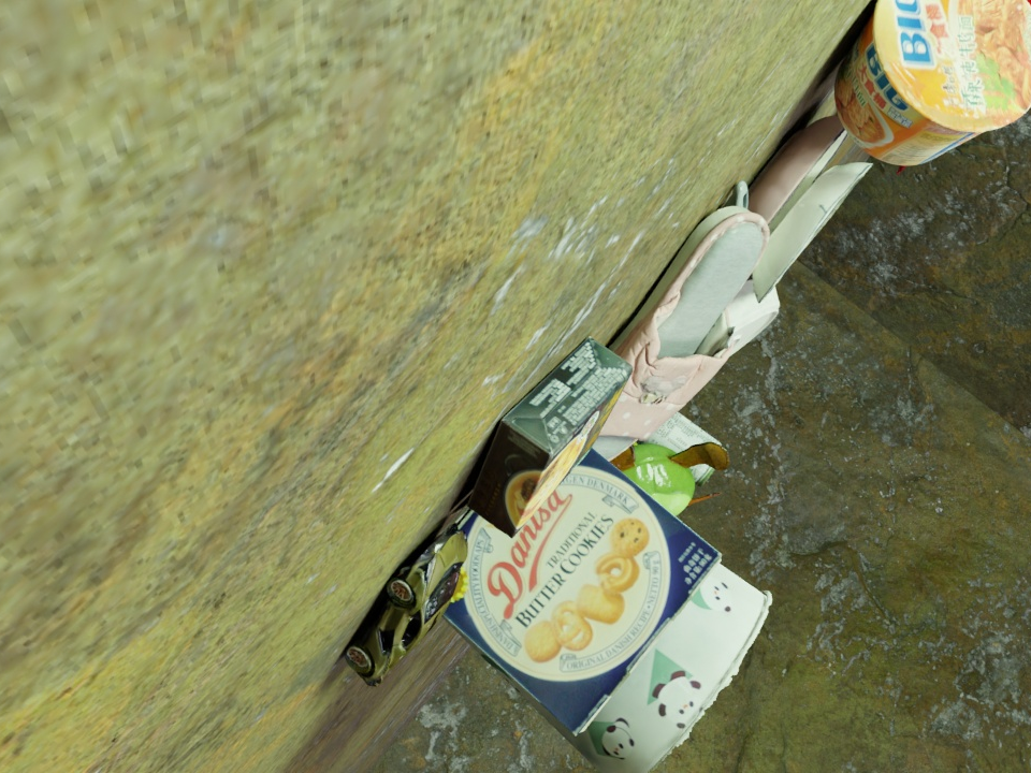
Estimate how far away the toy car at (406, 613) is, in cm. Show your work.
Edge pixels: (465, 536), (353, 670)
Actual size across the line of sight ≈ 13.0 cm
Size in the image = √((465 - 353)² + (670 - 536)²) = 175 px
Focal length ≈ 990 px
Distance = focal length · actual size / size in the image = 990 · 13.0 / 175 = 73.5 cm
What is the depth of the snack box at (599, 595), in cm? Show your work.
Edge pixels: (637, 485), (492, 664)
Actual size across the line of sight ≈ 18.6 cm
Size in the image = √((637 - 492)² + (664 - 485)²) = 230 px
Distance = focal length · actual size / size in the image = 990 · 18.6 / 230 = 80.1 cm
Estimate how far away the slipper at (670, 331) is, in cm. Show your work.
Edge pixels: (763, 219), (599, 453)
Actual size across the line of sight ≈ 24.5 cm
Size in the image = √((763 - 599)² + (453 - 219)²) = 286 px
Distance = focal length · actual size / size in the image = 990 · 24.5 / 286 = 84.8 cm
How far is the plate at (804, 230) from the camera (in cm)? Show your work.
Edge pixels: (865, 162), (756, 297)
Actual size across the line of sight ≈ 18.5 cm
Size in the image = √((865 - 756)² + (297 - 162)²) = 174 px
Distance = focal length · actual size / size in the image = 990 · 18.5 / 174 = 105.3 cm
